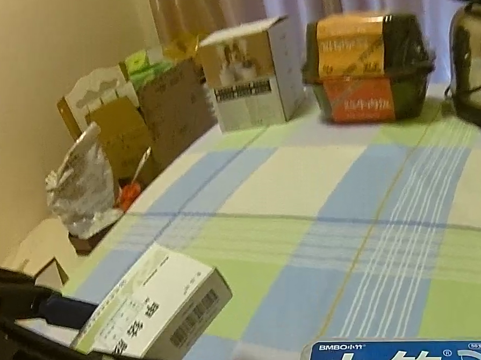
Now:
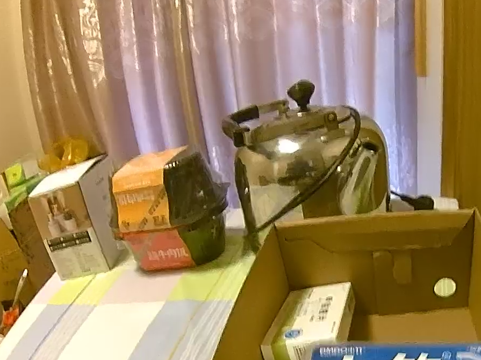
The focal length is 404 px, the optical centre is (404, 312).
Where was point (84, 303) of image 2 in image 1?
[259, 148]
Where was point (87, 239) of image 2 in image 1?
[266, 88]
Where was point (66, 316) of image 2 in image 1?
[238, 158]
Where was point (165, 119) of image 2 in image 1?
[303, 16]
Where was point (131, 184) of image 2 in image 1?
[340, 31]
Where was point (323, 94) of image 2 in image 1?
hidden
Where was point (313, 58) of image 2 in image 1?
out of view
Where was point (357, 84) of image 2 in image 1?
out of view
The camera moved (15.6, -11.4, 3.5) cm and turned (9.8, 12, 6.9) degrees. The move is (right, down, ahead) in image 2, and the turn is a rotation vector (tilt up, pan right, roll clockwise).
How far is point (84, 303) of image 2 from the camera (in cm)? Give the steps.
Same point in image 1: (259, 148)
Lens distortion: too large to triangulate
Depth by eye ≈ 50.5 cm
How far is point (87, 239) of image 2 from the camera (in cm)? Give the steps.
Same point in image 1: (266, 88)
Lens distortion: too large to triangulate
Depth by eye ≈ 52.3 cm
